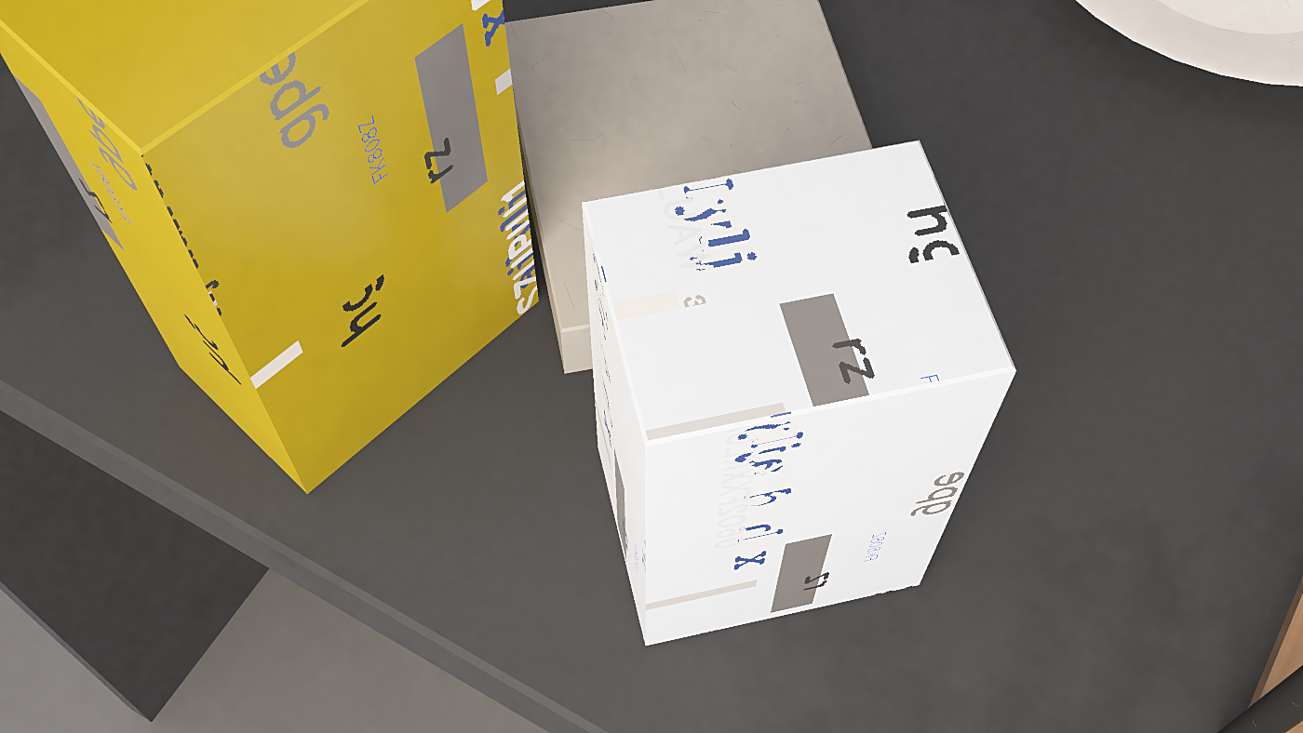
(1) please estimate depth for point <987, 386>
Solution: 291 mm
(2) Range to the box near <785, 384>?
Solution: 285 mm
(3) Give the 3D distance separating point <489, 13> and point <651, 493>.
Solution: 119 mm
(4) is the camera less than 780 mm away from point <489, 13>
Solution: yes
